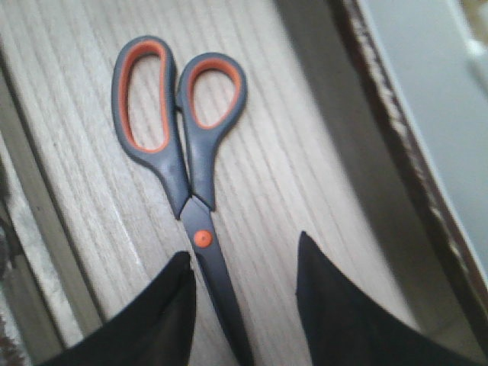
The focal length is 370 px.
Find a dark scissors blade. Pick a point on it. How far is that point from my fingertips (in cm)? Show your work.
Where the fingertips would meet: at (251, 277), depth ~ 11.7 cm
Dark scissors blade: at (195, 213), depth ~ 21.1 cm
Ahead = object depth - fingertip depth = 21.1 - 11.7 = 9.4 cm
Right of the fingertips ~ -2.9 cm
Down from the fingertips ~ -1.0 cm
Straight-line distance = sqrt(ahead**2 + right**2 + down**2) = sqrt(9.4**2 + (-2.9)**2 + (-1.0)**2) = 9.9 cm
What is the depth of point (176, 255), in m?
0.109
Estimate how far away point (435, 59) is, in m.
0.153
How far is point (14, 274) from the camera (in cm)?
14.2
